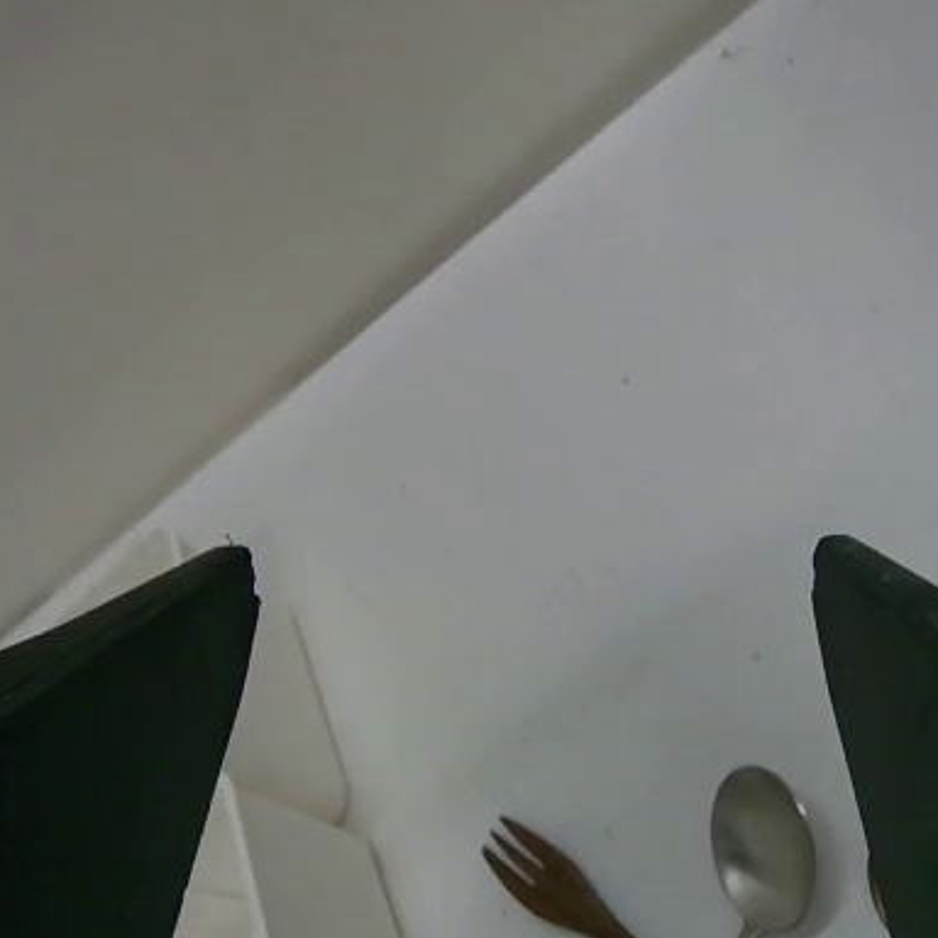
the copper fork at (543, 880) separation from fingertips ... 258 millimeters.
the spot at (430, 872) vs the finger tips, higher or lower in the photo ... Lower.
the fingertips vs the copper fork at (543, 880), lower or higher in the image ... Higher.
